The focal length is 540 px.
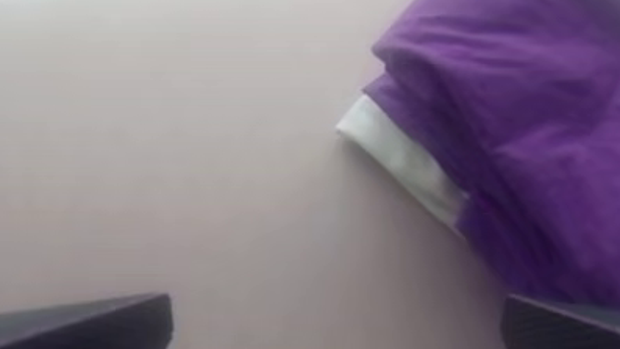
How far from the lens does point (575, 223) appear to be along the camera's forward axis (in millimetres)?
222

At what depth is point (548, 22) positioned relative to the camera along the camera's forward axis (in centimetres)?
26.3

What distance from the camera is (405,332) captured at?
1.046 ft

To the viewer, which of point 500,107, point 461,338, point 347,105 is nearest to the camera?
point 500,107

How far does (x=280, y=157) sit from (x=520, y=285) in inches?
7.62

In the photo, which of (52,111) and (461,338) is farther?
(52,111)

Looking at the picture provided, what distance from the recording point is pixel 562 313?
0.080m

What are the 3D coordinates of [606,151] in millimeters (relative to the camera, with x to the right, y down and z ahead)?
(144, -11, 233)

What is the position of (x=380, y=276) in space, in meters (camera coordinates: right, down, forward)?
(0.045, 0.065, 0.338)

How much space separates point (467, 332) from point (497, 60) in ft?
0.543

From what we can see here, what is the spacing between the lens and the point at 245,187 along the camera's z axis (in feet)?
1.261

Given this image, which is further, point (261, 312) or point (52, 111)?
point (52, 111)

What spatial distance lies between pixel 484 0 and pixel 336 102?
0.157 m

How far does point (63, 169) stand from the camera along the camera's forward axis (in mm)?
426

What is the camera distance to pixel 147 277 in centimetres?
36.8

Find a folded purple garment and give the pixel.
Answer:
[608,127]

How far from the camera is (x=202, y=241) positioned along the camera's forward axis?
372 mm

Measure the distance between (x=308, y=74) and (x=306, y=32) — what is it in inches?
1.74
